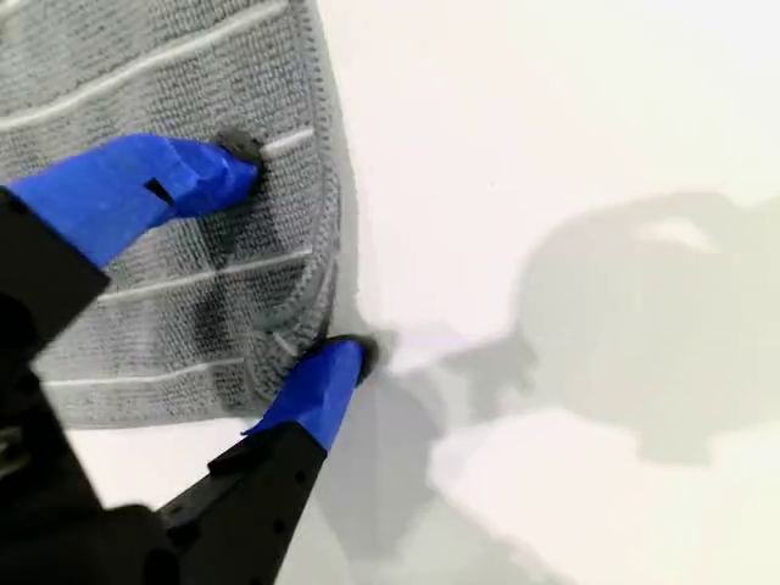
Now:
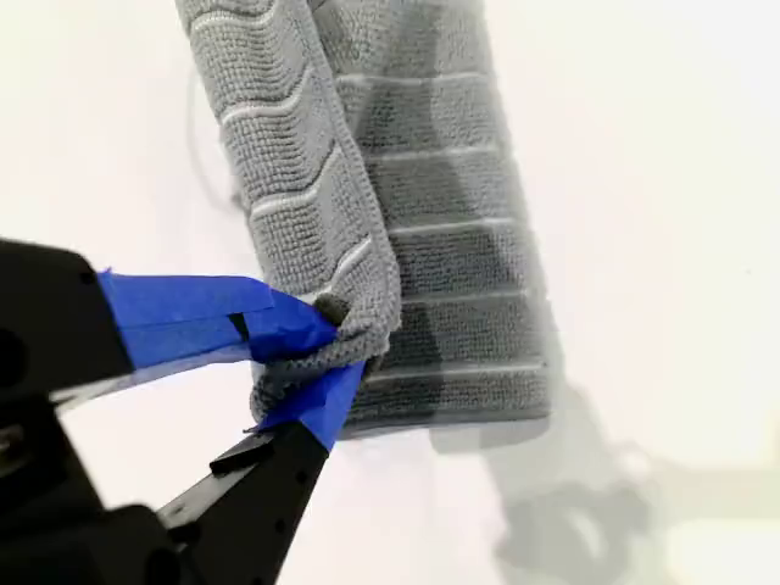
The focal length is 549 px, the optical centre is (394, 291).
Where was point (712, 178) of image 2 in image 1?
out of view
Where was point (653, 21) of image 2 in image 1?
out of view
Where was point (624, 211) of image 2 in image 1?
out of view
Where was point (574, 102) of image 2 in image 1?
out of view
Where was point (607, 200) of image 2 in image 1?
out of view
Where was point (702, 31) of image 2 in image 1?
out of view
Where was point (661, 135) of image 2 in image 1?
out of view
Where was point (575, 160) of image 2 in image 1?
out of view
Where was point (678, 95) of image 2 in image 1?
out of view
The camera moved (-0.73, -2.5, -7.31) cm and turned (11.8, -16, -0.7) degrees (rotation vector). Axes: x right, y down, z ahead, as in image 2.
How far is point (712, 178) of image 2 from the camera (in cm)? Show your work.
Match in image 1: out of view, so can't triangulate
Depth by eye ≈ 15.9 cm
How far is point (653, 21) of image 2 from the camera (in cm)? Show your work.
Match in image 1: out of view, so can't triangulate
Depth by eye ≈ 16.1 cm
